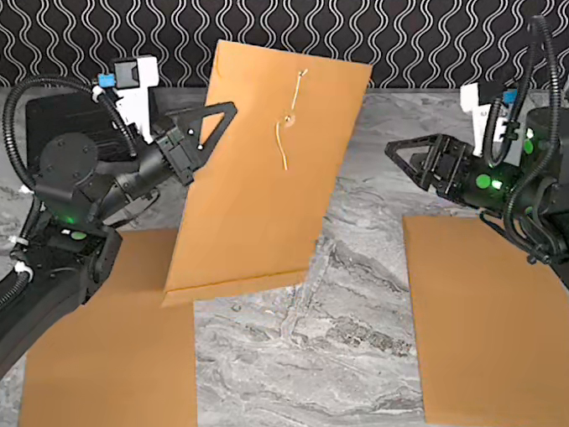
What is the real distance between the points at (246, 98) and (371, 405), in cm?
46.3
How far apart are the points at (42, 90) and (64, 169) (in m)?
0.714
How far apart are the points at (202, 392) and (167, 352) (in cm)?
7.7
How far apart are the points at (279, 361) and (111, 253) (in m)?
0.354
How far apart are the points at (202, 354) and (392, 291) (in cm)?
30.3
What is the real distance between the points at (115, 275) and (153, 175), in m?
0.114
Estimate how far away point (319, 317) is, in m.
0.933
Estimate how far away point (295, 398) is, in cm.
86.6
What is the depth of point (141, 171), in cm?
67.2
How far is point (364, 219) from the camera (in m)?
1.046
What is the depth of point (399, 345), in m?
0.908
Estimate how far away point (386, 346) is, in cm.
90.8
